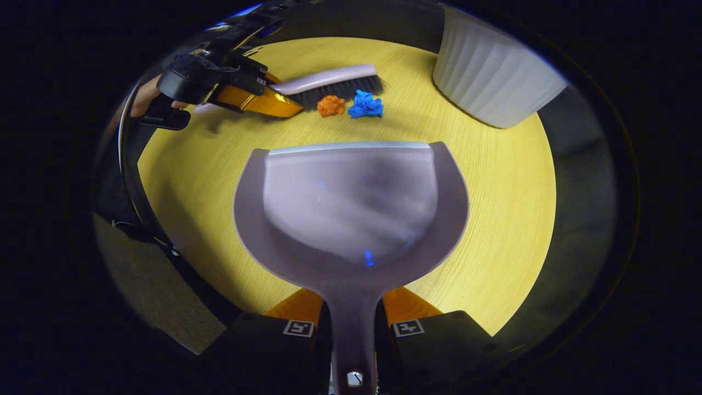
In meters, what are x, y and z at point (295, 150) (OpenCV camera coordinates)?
(-0.062, -0.064, 0.176)

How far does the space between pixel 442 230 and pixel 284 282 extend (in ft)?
0.58

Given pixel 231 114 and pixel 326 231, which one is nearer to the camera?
pixel 326 231

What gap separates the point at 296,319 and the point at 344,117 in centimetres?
24.7

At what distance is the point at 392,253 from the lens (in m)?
0.16

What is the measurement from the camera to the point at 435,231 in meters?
0.15

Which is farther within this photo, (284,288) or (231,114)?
(231,114)

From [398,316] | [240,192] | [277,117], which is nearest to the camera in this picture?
[398,316]

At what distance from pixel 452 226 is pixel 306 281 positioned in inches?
5.20

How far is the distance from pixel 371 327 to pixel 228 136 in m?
0.33

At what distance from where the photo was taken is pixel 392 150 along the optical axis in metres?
0.17

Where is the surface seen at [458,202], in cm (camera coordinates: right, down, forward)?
(9.9, 0.0, 14.2)

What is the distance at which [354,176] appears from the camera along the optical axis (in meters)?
0.18

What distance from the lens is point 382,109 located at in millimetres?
206

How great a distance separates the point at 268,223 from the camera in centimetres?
15.9

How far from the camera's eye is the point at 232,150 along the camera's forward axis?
213 mm

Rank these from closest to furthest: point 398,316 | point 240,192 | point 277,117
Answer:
point 398,316 < point 240,192 < point 277,117

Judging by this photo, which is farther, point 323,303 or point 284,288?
point 284,288

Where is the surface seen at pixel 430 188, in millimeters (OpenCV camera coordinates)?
(83, -16, 171)

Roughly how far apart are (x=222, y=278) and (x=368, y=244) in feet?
0.69

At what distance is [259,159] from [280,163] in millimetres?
25

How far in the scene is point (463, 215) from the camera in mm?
131

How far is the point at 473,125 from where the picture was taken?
199 millimetres
